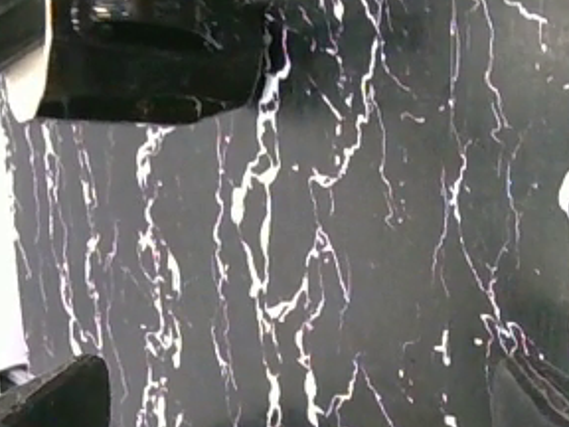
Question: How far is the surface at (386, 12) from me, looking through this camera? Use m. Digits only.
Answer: 0.349

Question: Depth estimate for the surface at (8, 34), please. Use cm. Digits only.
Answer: 36.1

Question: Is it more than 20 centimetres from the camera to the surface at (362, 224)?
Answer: yes

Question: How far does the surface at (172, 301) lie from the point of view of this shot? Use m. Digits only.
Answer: 0.520

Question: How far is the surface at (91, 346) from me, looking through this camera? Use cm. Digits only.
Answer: 62.9

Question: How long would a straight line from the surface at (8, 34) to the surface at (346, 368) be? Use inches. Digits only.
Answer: 8.7

